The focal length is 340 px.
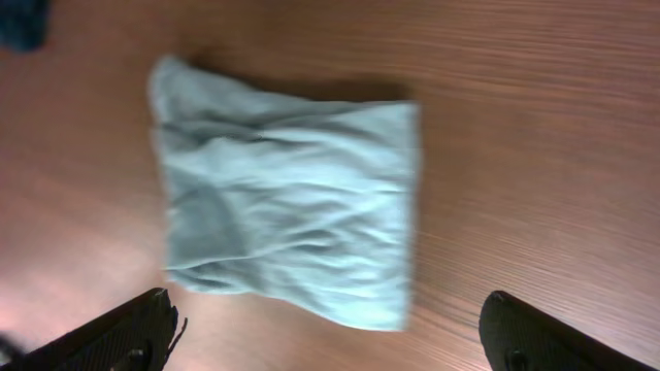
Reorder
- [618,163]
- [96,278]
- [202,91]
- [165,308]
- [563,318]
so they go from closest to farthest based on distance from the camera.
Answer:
[165,308], [618,163], [563,318], [202,91], [96,278]

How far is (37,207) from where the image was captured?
0.467 m

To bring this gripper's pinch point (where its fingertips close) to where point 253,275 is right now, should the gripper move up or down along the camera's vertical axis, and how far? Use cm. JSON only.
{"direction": "down", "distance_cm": 3.8}

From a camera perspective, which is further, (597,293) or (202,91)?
(202,91)

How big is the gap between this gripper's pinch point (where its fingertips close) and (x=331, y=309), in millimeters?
161

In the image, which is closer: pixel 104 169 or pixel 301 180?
pixel 301 180

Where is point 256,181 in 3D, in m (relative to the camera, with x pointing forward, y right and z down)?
(0.254, -0.054, -0.002)

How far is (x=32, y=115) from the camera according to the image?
446 millimetres

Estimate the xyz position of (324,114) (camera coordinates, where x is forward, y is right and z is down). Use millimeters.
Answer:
(243, -2, -50)

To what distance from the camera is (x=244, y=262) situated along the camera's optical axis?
268mm

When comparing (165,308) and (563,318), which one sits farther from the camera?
(563,318)

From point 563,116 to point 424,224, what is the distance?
0.371 feet

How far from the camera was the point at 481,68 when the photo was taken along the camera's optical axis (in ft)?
0.733

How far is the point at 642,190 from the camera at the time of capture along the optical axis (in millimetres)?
197

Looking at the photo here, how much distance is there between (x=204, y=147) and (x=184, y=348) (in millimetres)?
254

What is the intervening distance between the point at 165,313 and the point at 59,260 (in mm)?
500

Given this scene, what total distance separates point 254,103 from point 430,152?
137mm

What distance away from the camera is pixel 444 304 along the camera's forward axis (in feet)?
0.829

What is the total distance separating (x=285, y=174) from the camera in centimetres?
24.3

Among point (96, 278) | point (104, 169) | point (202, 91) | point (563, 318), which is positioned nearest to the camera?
point (563, 318)

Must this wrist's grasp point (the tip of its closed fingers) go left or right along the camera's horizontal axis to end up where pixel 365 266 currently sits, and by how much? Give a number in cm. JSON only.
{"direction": "right", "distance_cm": 2.7}

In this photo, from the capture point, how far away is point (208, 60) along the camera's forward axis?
12.40 inches

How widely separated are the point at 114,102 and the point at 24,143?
0.204m

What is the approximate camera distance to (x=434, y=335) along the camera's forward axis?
0.850 feet

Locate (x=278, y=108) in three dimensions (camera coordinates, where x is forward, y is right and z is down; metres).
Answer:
(0.254, -0.036, -0.057)

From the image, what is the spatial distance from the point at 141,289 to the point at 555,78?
17.79 inches

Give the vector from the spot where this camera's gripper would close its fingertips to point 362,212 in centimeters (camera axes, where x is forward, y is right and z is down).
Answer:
(13.6, 2.5, -1.5)
